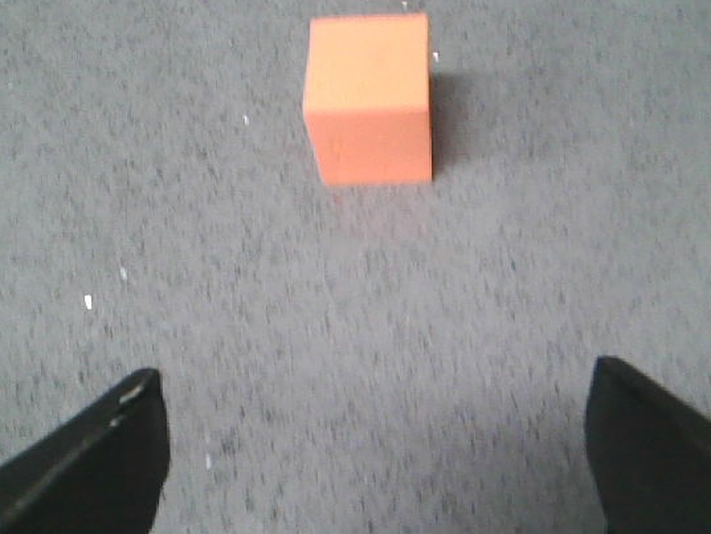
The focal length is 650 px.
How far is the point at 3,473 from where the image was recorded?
0.274 ft

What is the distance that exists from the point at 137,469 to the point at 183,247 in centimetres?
25.5

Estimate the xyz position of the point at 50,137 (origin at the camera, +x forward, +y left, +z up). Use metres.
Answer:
(0.397, 0.183, 0.078)

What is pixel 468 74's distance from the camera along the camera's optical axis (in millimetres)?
379

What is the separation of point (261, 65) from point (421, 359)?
214 millimetres

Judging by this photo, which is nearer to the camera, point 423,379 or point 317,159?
point 423,379

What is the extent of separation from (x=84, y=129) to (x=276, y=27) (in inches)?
5.28

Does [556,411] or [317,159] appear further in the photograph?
[317,159]

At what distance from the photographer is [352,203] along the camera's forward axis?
1.145 feet

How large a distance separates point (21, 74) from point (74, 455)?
40.9 cm

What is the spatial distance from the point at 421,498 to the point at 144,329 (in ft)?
0.515

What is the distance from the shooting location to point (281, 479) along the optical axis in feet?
0.950

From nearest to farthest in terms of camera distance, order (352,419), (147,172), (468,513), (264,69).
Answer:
1. (468,513)
2. (352,419)
3. (147,172)
4. (264,69)

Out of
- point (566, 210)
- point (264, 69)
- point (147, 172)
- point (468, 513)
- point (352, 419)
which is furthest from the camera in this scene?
point (264, 69)

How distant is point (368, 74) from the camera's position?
1.005 feet

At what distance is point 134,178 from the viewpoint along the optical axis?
0.375m

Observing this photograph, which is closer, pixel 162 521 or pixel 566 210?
pixel 162 521

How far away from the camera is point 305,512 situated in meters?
0.283

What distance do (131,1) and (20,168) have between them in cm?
14.1

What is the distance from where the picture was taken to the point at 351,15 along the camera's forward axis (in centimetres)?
41.2

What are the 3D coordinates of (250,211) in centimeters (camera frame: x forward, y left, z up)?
(35.5, 5.7, 3.0)

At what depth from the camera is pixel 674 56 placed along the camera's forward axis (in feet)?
1.202

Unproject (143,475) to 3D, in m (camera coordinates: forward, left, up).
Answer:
(0.107, 0.034, -0.033)
